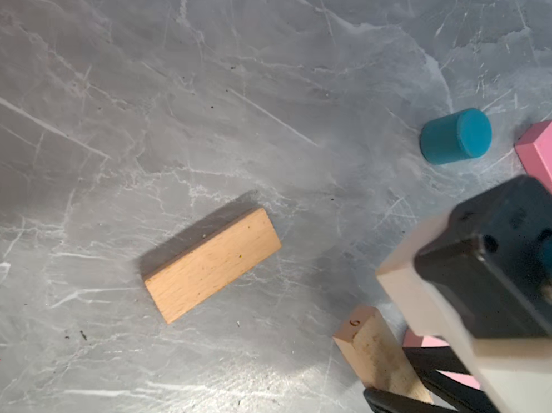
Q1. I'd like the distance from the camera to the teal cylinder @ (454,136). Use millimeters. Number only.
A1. 235

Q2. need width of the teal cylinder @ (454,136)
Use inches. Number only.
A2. 1.1

